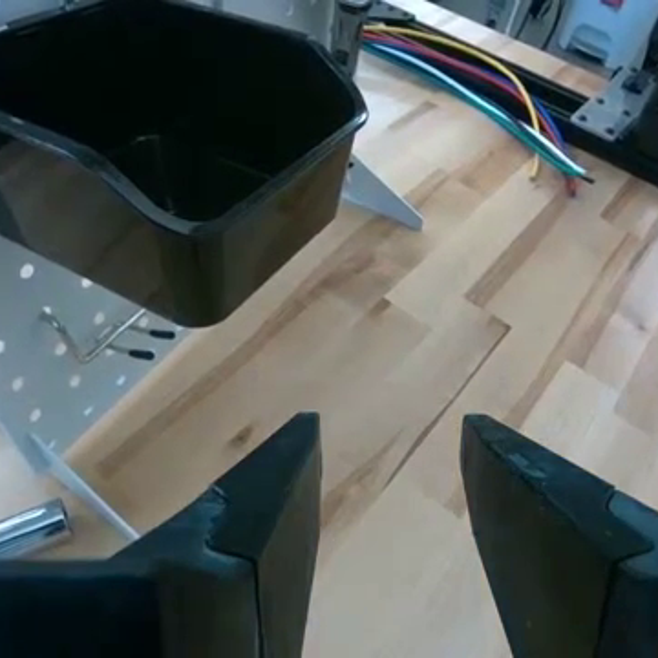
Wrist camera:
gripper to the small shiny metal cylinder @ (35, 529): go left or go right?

From what I can see, left.

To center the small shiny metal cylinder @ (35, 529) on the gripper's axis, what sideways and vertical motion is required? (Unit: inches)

You'd move 6.2 inches to the left and 5.2 inches down.

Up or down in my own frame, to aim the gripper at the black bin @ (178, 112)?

In gripper coordinates, the vertical direction toward the black bin @ (178, 112) is up.

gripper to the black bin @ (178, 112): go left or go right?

From what I can see, left.

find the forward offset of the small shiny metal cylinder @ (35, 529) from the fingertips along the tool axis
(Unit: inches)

That'd be 5.5 inches.

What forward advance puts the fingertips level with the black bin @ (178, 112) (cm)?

About 15.6 centimetres along the axis.

